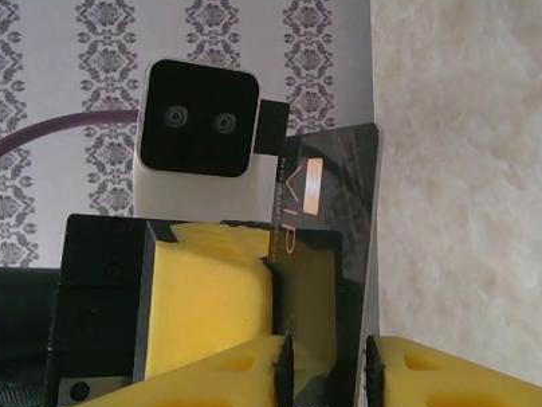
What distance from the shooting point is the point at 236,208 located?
0.211 meters

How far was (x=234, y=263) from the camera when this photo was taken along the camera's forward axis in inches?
4.97

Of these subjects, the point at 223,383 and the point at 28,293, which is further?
the point at 28,293

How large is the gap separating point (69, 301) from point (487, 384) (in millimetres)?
151

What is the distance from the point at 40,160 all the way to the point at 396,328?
19.52 inches

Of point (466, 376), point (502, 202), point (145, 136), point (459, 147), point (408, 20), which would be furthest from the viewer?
point (408, 20)

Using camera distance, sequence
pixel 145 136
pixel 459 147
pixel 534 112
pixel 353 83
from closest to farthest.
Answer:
pixel 145 136 < pixel 534 112 < pixel 459 147 < pixel 353 83

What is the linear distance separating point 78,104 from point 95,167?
8.2 cm

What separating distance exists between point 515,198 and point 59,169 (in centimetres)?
54.4

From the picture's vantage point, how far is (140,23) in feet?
2.246

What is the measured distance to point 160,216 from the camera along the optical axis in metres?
0.204

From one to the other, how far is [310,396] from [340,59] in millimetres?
689

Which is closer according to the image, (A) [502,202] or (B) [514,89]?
(B) [514,89]

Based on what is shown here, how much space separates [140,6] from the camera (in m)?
0.681

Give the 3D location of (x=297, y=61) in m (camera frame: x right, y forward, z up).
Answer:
(0.037, 0.730, 0.200)

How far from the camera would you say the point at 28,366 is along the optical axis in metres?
0.243

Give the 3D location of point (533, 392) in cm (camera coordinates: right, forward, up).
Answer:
(3.4, 6.7, -2.5)

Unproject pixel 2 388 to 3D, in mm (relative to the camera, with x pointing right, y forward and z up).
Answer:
(-116, 248, -80)

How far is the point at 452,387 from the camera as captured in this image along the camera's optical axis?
70 millimetres

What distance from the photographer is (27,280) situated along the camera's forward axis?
0.827ft

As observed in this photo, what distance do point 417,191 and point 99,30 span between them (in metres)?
0.444

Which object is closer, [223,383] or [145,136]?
[223,383]

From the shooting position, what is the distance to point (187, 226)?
0.170 meters
